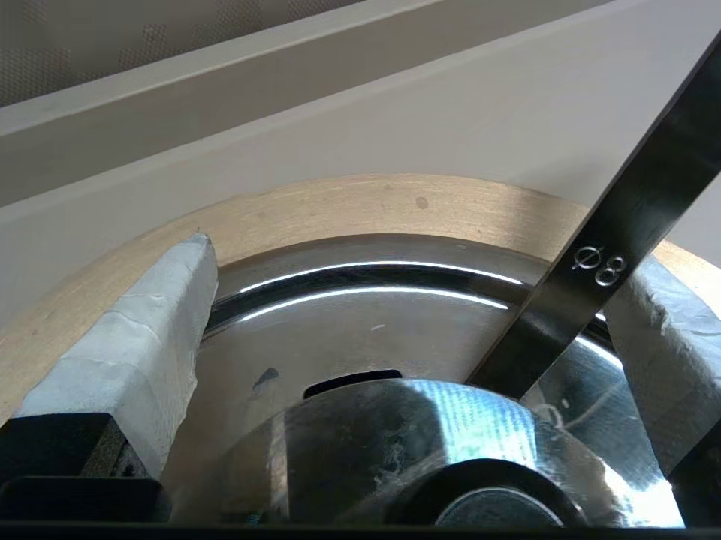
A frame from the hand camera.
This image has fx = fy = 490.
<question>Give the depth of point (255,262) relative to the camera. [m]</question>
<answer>Roughly 0.159 metres from the viewpoint.</answer>
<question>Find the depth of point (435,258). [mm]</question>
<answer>Roughly 158 millimetres from the viewpoint.</answer>
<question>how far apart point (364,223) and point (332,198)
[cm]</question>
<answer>Roughly 1.4 centimetres.</answer>
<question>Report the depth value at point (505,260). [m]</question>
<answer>Its depth is about 0.155 metres.</answer>
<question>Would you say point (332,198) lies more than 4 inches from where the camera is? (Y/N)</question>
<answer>Y</answer>
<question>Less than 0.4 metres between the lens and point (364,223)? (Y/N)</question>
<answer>Y</answer>
